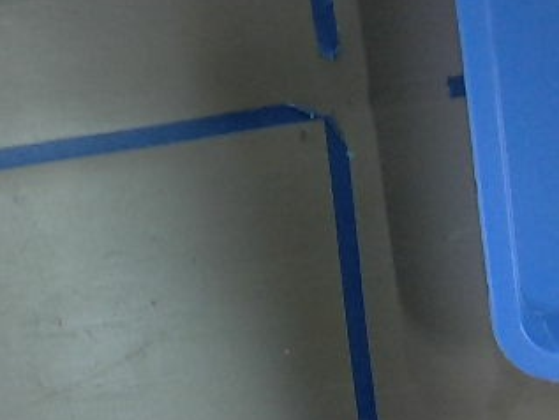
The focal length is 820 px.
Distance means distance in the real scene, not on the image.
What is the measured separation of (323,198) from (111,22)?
13.3 cm

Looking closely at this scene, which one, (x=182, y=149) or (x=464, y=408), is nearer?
(x=182, y=149)

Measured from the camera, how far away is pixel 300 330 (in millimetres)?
427

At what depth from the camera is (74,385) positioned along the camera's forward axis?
0.419m

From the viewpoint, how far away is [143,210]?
0.402 metres

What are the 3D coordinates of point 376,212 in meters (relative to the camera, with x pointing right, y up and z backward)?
(0.048, -0.001, -0.416)

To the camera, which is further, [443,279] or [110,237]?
[443,279]

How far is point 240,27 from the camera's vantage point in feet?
1.266

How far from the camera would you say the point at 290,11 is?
1.269ft

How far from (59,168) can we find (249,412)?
0.163m

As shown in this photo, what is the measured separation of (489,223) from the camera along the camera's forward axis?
389mm

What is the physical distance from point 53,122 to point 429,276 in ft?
0.669

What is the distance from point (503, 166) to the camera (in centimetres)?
38.5

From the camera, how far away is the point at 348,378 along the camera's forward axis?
1.432 ft

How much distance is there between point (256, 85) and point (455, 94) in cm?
9.7

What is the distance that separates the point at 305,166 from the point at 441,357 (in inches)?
4.99

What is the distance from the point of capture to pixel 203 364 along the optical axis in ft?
1.394

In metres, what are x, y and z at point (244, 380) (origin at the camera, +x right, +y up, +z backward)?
(-0.019, -0.090, -0.430)

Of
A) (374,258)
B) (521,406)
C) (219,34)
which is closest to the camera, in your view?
(219,34)

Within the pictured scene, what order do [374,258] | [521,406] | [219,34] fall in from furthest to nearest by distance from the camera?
[521,406], [374,258], [219,34]

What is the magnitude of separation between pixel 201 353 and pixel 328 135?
13.0 centimetres

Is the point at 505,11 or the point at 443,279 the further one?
the point at 443,279

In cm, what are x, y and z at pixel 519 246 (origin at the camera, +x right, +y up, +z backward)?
(12.1, -1.8, -42.8)
